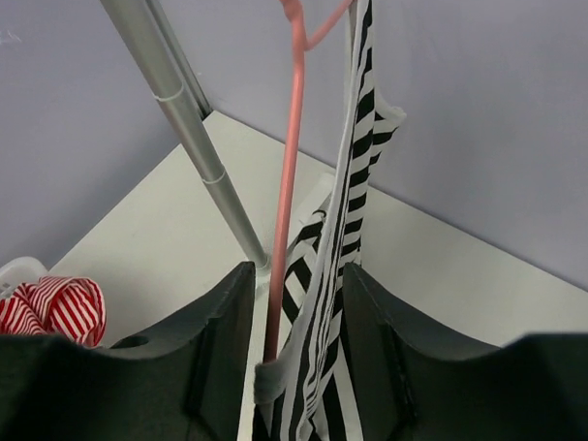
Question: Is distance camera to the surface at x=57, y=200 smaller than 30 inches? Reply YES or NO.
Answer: YES

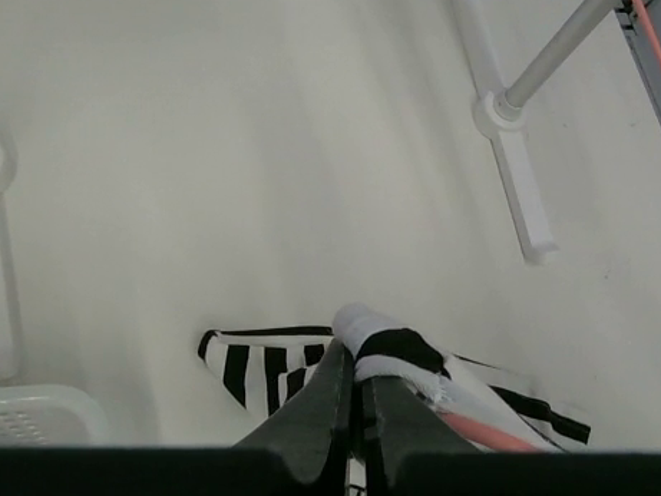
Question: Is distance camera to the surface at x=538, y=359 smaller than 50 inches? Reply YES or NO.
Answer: YES

